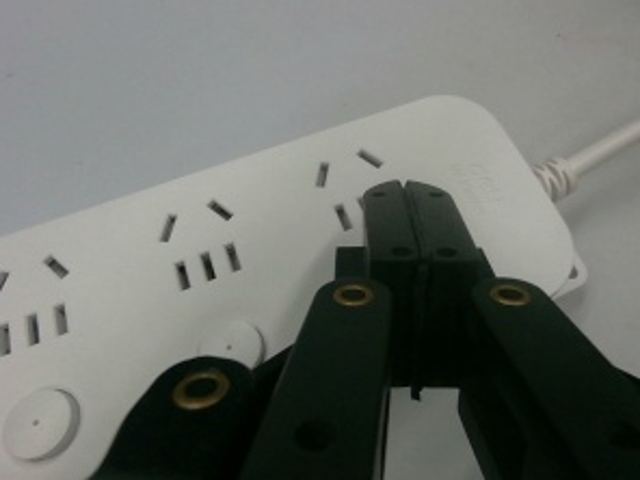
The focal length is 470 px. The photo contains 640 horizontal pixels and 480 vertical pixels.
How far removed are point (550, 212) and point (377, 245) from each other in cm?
5.7

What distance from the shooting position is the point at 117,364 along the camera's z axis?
11.0 cm

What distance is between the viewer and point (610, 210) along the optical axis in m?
0.15

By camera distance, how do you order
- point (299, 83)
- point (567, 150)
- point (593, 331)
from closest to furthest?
point (593, 331) < point (567, 150) < point (299, 83)

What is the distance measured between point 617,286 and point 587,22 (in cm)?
11.9

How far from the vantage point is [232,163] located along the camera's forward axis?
0.13 meters

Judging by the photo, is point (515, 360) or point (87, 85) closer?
point (515, 360)

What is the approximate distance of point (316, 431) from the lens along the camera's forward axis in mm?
55

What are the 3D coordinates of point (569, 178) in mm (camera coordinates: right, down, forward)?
(73, -18, 129)

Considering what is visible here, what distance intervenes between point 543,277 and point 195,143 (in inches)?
5.00

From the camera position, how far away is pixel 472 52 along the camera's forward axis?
0.603 ft

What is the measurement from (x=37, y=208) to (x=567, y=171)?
0.17 meters

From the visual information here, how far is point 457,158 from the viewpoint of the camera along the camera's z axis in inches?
4.93

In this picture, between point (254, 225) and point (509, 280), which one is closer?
point (509, 280)

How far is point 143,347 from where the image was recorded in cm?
11.1

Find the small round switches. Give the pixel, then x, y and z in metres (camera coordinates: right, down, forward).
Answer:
(44,424), at (-0.058, 0.039, 0.104)

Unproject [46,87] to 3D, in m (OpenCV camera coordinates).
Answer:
(-0.107, -0.060, 0.195)

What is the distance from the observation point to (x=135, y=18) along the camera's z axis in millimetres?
209
